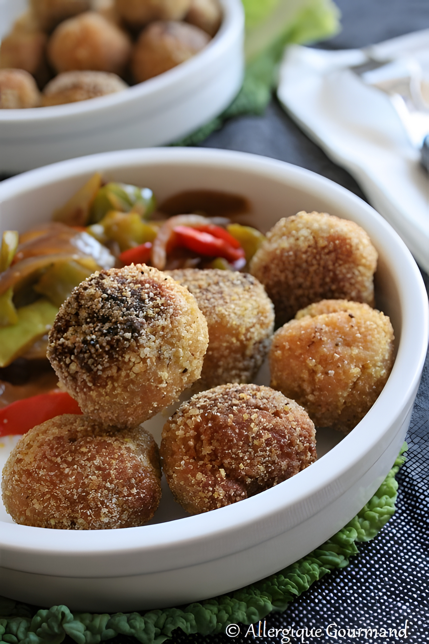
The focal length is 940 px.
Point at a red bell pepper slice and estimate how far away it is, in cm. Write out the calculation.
Pixel: (206, 243)
Edge pixels: (174, 232), (243, 256)
Apparent size = √((243 − 174)² + (256 − 232)²) = 73 px
True size ≈ 2.4 cm
Depth = focal length × true size / apparent size = 940 × 2.4 / 73 = 30.9 cm
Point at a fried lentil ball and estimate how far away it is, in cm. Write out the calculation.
Pixel: (127, 344)
Edge pixels: (78, 403), (177, 285)
Apparent size = √((177 − 78)² + (403 − 285)²) = 154 px
True size ≈ 3.9 cm
Depth = focal length × true size / apparent size = 940 × 3.9 / 154 = 23.8 cm
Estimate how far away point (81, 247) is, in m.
0.297
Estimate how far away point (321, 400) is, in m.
0.255
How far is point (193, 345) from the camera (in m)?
0.243
